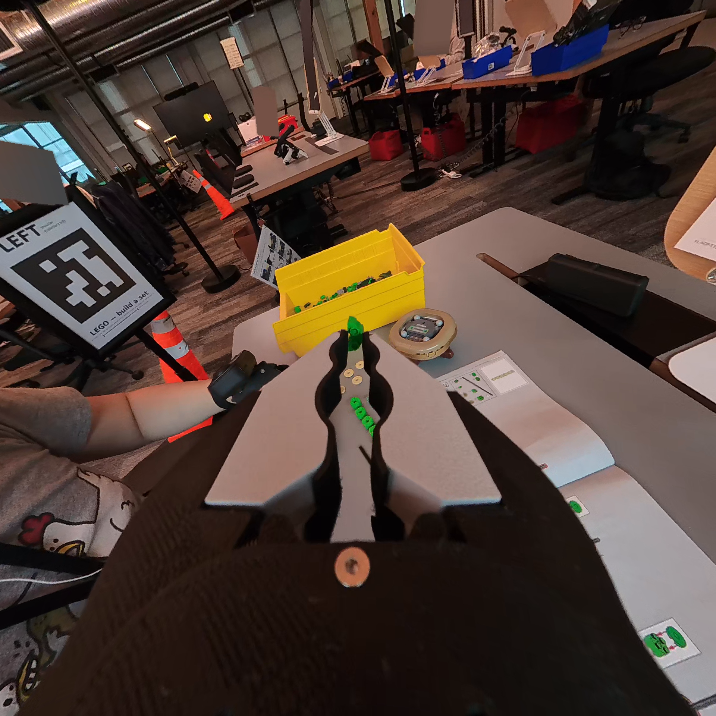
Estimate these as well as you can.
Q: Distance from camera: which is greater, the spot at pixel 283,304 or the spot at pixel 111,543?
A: spot at pixel 283,304
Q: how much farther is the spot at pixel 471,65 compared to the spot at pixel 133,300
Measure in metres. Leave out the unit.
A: 1.41
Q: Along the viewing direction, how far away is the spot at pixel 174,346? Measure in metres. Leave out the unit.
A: 1.28
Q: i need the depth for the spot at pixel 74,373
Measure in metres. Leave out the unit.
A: 2.17
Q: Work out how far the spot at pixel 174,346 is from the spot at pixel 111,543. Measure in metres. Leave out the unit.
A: 1.09
